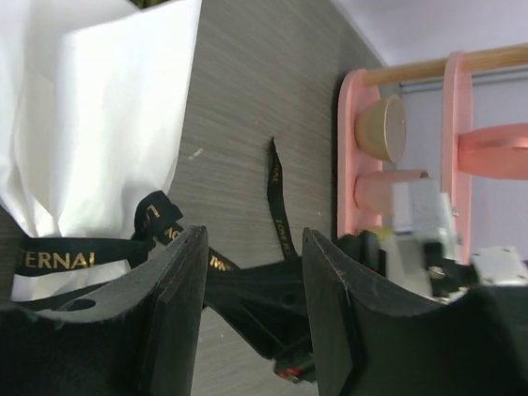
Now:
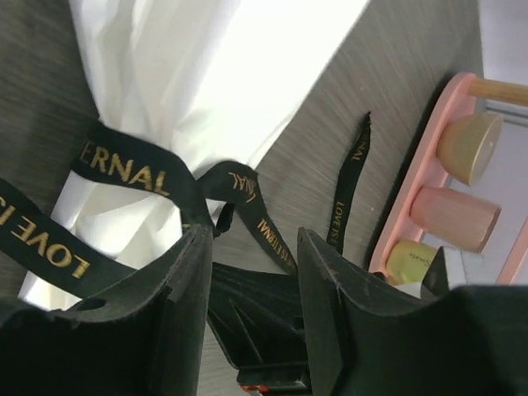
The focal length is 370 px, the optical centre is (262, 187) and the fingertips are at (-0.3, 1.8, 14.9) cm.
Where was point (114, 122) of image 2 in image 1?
[35, 233]
